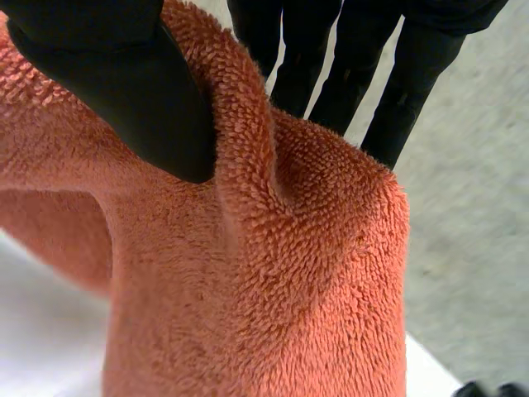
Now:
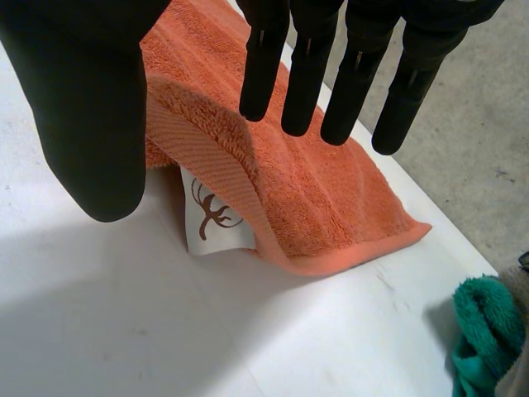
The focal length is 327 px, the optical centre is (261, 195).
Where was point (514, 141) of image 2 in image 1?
[430, 244]
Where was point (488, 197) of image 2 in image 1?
[418, 294]
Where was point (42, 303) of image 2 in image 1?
out of view
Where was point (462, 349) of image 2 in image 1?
out of view
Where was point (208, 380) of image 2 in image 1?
out of view
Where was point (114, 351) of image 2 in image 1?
out of view
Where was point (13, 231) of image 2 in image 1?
out of view
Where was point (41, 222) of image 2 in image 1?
out of view
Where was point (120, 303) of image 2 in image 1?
out of view
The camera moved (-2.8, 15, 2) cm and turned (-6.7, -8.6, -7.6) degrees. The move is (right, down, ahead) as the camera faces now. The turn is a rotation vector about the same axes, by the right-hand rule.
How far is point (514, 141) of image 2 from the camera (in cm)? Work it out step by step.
Same point in image 1: (430, 244)
Lens distortion: small
With the camera's turn undone = (430, 244) rotated by (6.7, 8.6, 7.6) degrees = (488, 235)
Shift in y = 235 − 141 = 94 px
Pixels from centre = 235 − 195 = 40 px
Depth = (focal length × move down − pixels from centre × move ahead) ÷ shift = (327 × 15 − 40 × 2) ÷ 94 = (4905 − 80) ÷ 94 = 4825 ÷ 94 = 51.3 cm
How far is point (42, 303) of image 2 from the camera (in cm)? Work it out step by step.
Same point in image 1: out of view, so can't triangulate
Depth by eye ≈ 10.5 cm
